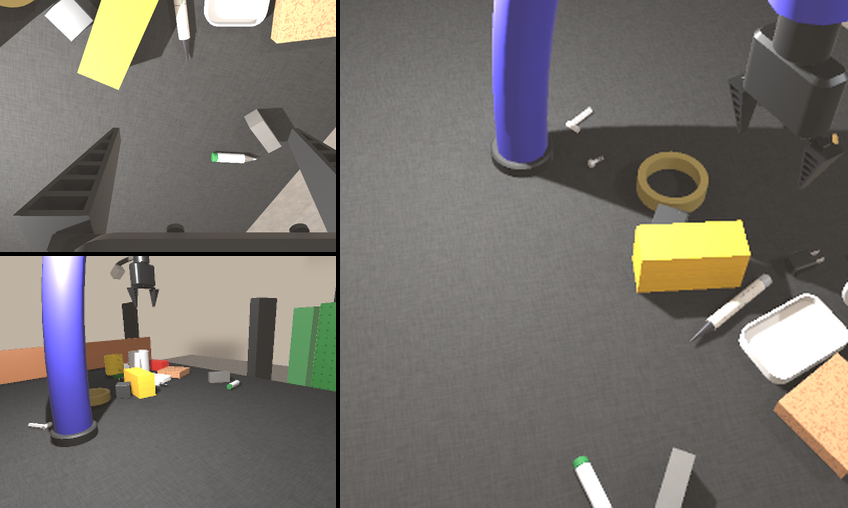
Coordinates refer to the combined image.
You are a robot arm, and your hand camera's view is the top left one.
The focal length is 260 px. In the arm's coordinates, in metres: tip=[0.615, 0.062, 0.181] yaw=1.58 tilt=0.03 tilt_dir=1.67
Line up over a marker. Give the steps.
Marker: pixel (182, 24)
Spot straight below the gripper: (174, 11)
Gap right in the image ≈ 0.010 m
Gap up in the image ≈ -0.013 m
Image right, in the arm's axes = (cos(yaw), sin(yaw)) = (cos(1.58), sin(1.58)) = (-0.009, 1.000)
Image up, in the arm's axes = (-sin(yaw), cos(yaw)) = (-1.000, -0.009)
Move = gap right × image right + gap up × image up = 0.010 × (-0.009, 1.000) + (-0.013) × (-1.000, -0.009) = (0.013, 0.010) m
New position = tip + move = (0.615, 0.062) + (0.013, 0.010) = (0.628, 0.072) m
Length of the move = √(0.013² + 0.010²) = 0.016 m
Lined up already (within 0.02 m)? 0.016 < 0.02, so yes
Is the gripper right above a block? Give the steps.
Block: pixel (115, 39)
Spot straight below the gripper: (174, 11)
Gap right in the image ≈ -0.071 m
Gap up in the image ≈ -0.014 m
Image right, in the arm's axes = (cos(yaw), sin(yaw)) = (cos(1.58), sin(1.58)) = (-0.009, 1.000)
Image up, in the arm's axes = (-sin(yaw), cos(yaw)) = (-1.000, -0.009)
Move = gap right × image right + gap up × image up = -0.071 × (-0.009, 1.000) + (-0.014) × (-1.000, -0.009) = (0.015, -0.071) m
New position = tip + move = (0.615, 0.062) + (0.015, -0.071) = (0.630, -0.009) m
Length of the move = √(0.015² + (-0.071)²) = 0.073 m
Lined up (within 0.02 m)? 0.073 ≥ 0.02, so no
